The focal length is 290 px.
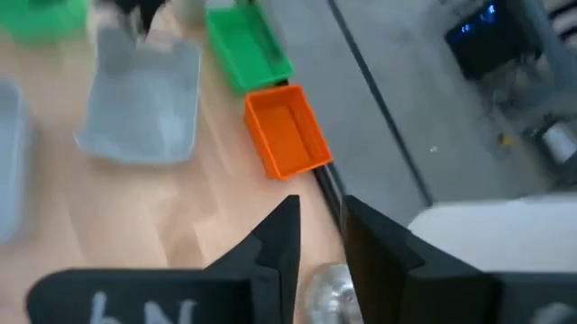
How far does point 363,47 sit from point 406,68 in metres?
0.38

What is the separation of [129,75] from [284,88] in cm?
25.6

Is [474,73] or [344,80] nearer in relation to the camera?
[344,80]

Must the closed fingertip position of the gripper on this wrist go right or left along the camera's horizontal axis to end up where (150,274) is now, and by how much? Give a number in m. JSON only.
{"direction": "left", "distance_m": 0.027}

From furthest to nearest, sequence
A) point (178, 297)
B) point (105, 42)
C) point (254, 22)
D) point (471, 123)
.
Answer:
1. point (471, 123)
2. point (254, 22)
3. point (105, 42)
4. point (178, 297)

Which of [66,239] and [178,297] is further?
[66,239]

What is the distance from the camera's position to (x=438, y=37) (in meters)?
2.42

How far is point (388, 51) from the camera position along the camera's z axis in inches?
82.46

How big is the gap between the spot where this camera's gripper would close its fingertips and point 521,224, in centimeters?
20.1

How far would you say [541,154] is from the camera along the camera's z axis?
2.59 metres

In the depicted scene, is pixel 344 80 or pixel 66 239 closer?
pixel 66 239

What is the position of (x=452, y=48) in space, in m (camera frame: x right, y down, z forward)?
(1.377, -0.960, 2.442)

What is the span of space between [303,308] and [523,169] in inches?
107.54

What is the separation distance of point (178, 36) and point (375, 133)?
147.4cm

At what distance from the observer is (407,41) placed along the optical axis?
222.9cm

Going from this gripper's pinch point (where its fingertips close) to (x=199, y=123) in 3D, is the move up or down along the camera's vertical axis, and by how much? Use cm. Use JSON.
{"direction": "up", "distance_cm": 8.5}

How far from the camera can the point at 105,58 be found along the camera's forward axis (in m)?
0.46

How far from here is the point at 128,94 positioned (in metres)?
0.47

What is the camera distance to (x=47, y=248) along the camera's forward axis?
371 millimetres

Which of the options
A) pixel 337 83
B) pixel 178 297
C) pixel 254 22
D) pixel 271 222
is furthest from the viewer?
pixel 337 83

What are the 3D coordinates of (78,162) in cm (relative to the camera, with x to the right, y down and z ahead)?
(-29.6, 0.0, 41.2)

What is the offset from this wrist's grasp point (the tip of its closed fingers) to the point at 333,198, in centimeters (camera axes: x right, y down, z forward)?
(7.4, 5.0, 44.5)

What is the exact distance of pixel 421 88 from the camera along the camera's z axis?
6.998 ft

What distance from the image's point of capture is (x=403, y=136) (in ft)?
6.25

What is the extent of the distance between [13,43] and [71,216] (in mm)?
266

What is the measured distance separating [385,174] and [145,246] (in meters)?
1.55

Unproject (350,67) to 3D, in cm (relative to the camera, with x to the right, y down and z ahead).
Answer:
(39.9, -61.3, 188.3)
